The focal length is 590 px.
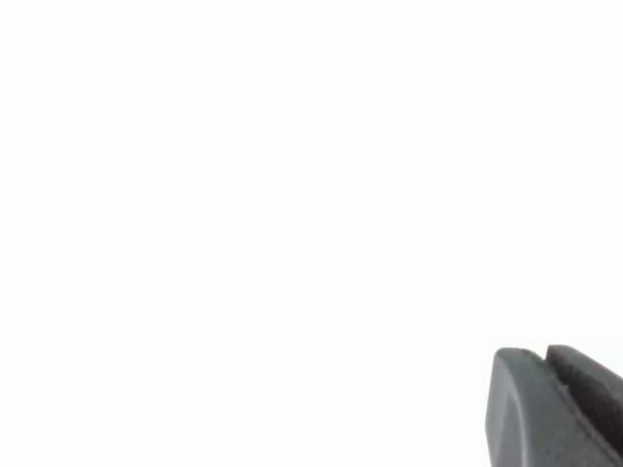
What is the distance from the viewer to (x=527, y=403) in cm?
9.0

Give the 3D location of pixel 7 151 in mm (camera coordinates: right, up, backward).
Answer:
(-262, 76, -510)

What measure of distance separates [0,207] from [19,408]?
0.18m

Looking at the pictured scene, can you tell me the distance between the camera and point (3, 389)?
21.21 inches

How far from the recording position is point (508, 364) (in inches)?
4.12

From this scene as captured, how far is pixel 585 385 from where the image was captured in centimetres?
9.6

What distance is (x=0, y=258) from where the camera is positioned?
524 mm

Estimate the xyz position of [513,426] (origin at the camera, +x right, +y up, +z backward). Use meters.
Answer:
(0.029, -0.027, -0.087)

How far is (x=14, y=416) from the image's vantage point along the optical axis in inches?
21.30

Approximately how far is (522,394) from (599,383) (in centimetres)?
1.3

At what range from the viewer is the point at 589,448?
77 mm

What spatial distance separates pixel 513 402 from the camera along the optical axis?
93 millimetres

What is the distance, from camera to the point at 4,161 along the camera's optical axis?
512mm

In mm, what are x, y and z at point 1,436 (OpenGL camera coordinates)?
(-284, -179, -542)
